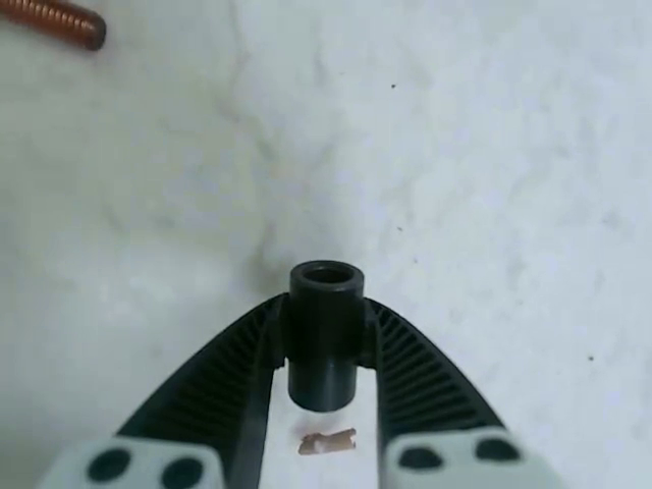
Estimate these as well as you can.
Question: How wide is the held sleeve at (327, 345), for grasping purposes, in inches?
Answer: 0.7 in

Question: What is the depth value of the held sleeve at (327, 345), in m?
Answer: 0.116 m

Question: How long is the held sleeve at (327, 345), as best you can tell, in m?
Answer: 0.041 m

